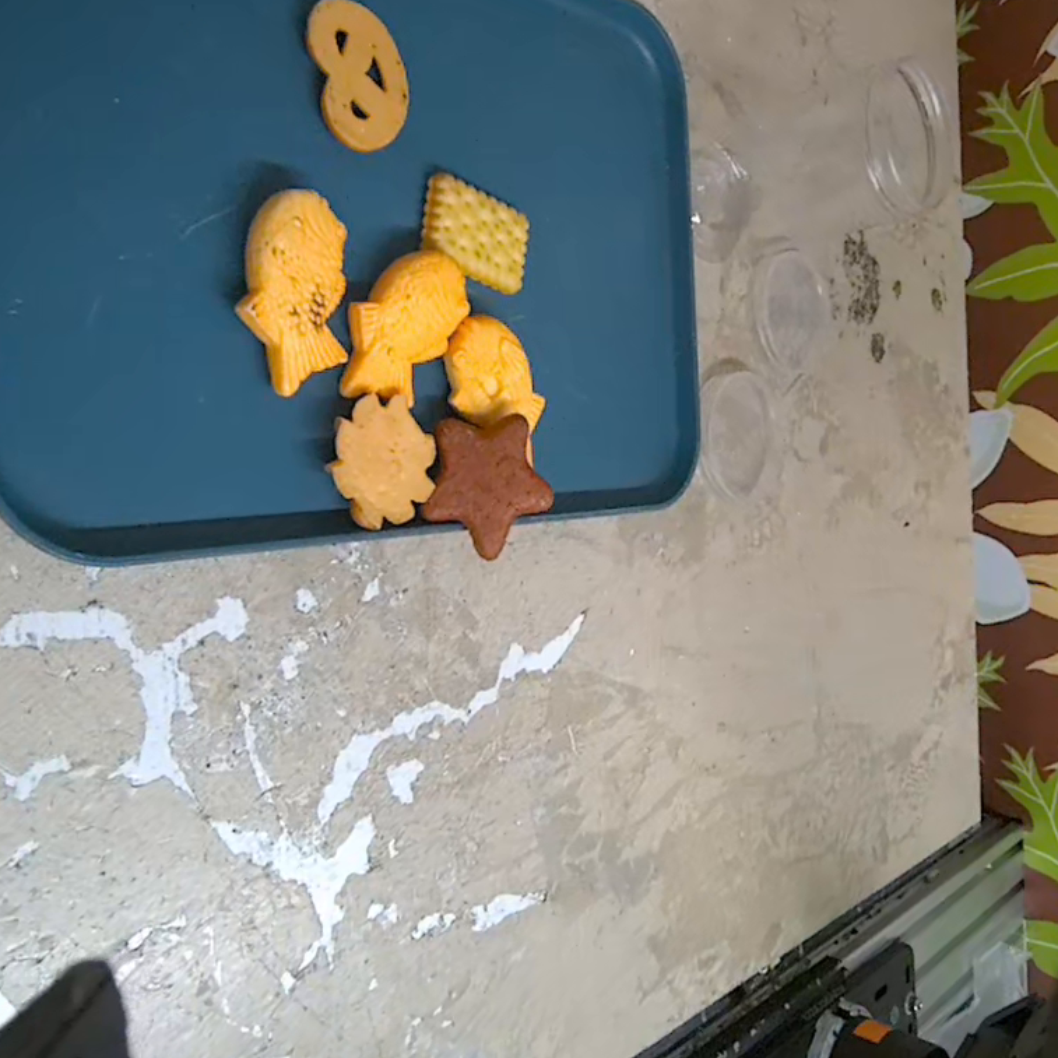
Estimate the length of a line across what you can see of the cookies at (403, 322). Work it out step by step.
True size ≈ 6.1 cm
Edge pixels: (348, 397), (450, 259)
Size in pixels = √((450 - 348)² + (397 - 259)²) = 172 px
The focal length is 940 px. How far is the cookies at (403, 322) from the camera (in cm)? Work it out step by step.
Distance from the camera = focal length × true size / size in pixels = 940 × 6.1 / 172 = 33.3 cm
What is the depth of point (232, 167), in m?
0.308
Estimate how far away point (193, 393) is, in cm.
29.9
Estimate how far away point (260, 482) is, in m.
0.313
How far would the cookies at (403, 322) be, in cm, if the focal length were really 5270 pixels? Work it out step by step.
Distance from the camera = focal length × true size / size in pixels = 5270 × 6.1 / 172 = 186.9 cm
